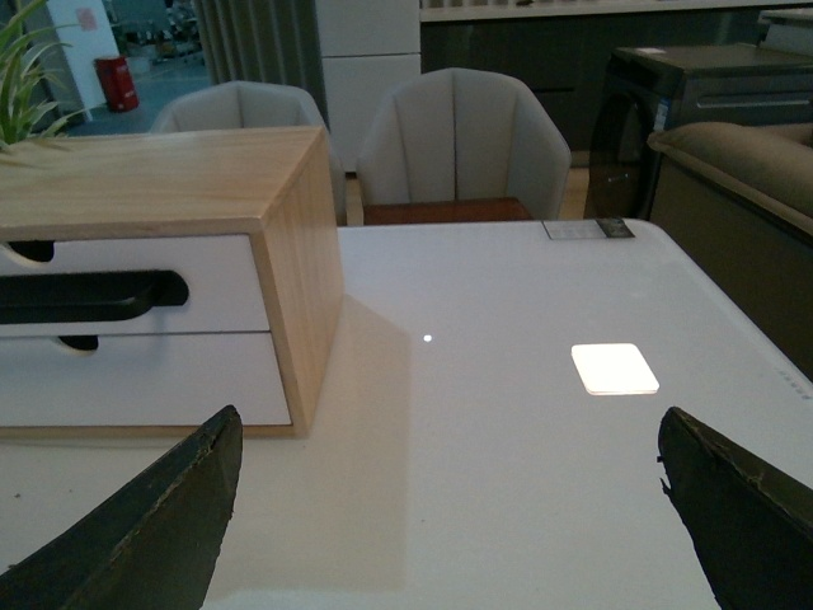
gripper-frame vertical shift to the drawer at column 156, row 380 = Down: 0.188 m.
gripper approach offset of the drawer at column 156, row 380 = 0.254 m.
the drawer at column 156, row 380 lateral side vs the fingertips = Left.
